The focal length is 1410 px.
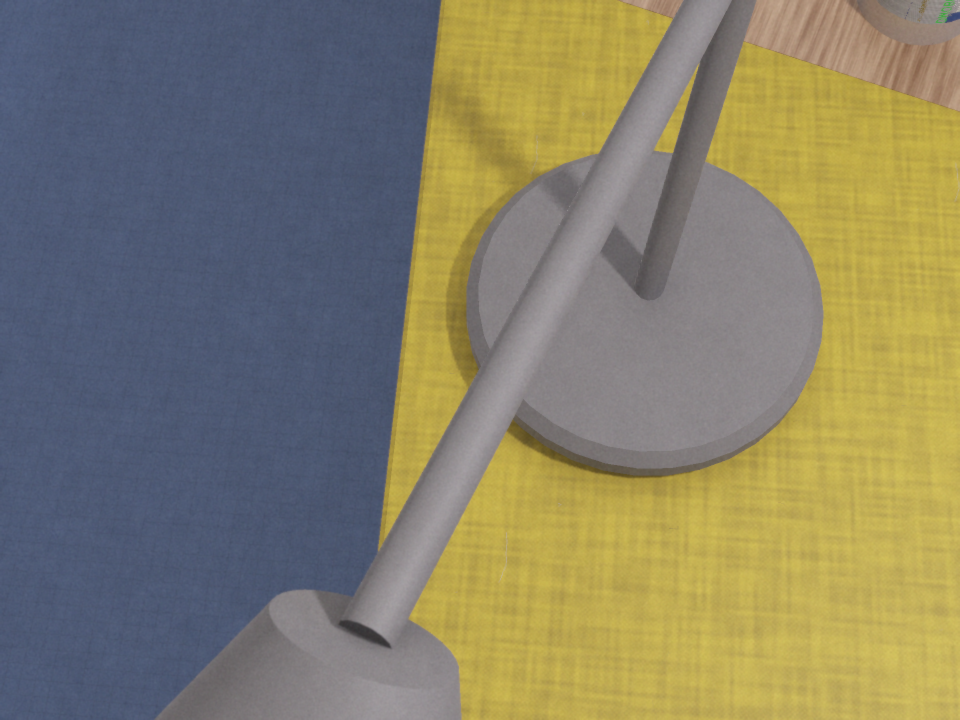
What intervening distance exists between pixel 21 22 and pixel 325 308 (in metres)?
0.476

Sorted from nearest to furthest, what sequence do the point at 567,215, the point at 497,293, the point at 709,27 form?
the point at 567,215, the point at 709,27, the point at 497,293

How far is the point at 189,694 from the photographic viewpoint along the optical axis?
0.276 m

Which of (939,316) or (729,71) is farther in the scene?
(939,316)

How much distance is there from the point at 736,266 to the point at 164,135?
3.203ft

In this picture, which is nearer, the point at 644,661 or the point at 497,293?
the point at 644,661

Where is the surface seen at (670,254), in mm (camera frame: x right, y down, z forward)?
(73, -40, 537)

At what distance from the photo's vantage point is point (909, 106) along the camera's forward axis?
614mm

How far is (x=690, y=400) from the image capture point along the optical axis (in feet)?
1.763

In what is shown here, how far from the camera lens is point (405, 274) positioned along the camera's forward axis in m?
1.354

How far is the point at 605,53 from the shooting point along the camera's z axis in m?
0.626

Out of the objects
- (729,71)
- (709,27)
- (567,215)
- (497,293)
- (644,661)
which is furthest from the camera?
(497,293)

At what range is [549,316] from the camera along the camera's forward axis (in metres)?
0.320

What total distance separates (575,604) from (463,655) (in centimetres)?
4.6

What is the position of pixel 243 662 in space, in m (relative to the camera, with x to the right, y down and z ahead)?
(-0.045, 0.058, 0.268)

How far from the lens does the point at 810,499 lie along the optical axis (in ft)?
1.770

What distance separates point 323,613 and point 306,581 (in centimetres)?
96.3

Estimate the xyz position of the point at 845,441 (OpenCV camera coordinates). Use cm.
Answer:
(14.3, 3.2, 54.9)

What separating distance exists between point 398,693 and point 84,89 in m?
1.292

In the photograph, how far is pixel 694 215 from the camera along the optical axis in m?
0.571

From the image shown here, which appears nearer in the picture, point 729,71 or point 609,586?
point 729,71

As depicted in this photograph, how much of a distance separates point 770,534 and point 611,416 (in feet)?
0.246

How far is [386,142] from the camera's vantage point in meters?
1.416
